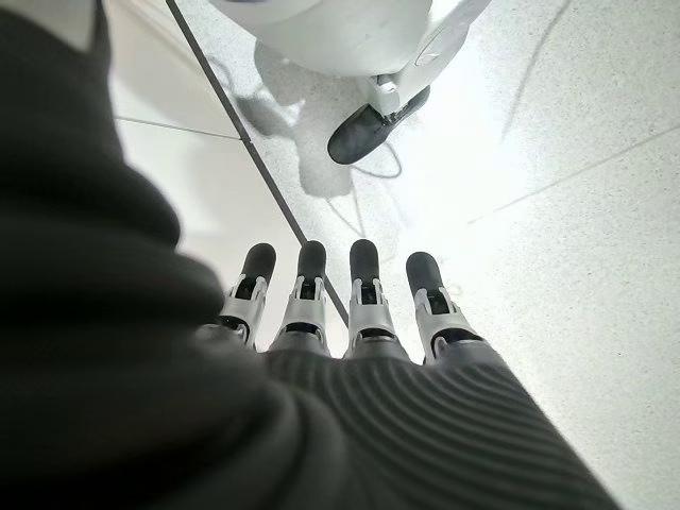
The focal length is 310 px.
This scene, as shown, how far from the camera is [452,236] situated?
532 millimetres

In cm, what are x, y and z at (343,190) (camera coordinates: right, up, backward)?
(5.4, 11.6, -54.9)

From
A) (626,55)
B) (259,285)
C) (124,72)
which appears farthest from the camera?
(626,55)

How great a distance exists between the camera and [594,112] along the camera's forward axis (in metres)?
0.444

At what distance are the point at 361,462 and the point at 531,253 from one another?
22.66 inches

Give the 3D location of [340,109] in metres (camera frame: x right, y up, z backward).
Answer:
(0.046, 0.241, -0.519)

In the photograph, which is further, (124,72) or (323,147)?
(323,147)

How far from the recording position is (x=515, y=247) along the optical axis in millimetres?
514

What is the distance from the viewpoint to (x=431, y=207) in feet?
1.730

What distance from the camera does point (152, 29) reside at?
39.6 centimetres

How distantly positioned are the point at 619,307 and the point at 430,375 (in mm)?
627

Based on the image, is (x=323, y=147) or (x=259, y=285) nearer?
(x=259, y=285)

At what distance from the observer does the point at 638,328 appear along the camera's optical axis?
0.490 meters

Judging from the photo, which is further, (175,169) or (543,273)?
(543,273)

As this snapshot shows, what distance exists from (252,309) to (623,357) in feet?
2.204

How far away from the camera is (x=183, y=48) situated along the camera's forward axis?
17.55 inches

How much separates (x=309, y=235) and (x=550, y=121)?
0.403 metres

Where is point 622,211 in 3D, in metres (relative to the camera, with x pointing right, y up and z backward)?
(0.459, 0.068, -0.465)

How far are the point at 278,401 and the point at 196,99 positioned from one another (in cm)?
45.0

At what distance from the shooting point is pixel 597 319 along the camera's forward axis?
505mm

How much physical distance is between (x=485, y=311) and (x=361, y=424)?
1.883ft

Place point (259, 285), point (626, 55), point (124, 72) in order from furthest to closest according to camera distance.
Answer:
1. point (626, 55)
2. point (124, 72)
3. point (259, 285)

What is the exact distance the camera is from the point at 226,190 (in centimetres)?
37.9
